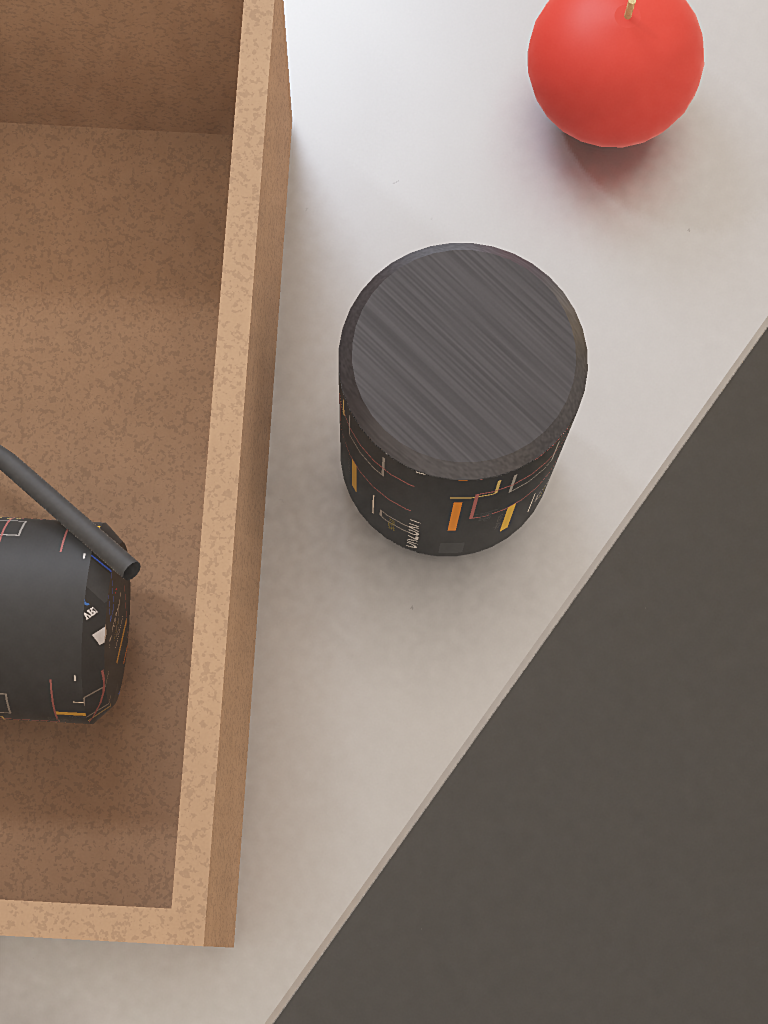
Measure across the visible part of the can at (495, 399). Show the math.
Actual span ≈ 7.1 cm
Endpoints: (339, 399), (581, 399)
Apparent span = 581 - 339 = 242 px
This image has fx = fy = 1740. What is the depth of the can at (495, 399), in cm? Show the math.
Depth = focal length * actual span / apparent span = 1740 * 7.1 / 242 = 51.0 cm
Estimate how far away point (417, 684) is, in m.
0.60
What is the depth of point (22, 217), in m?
0.64
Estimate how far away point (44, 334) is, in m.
0.62
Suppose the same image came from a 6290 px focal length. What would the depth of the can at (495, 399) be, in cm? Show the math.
Depth = focal length * actual span / apparent span = 6290 * 7.1 / 242 = 184.5 cm
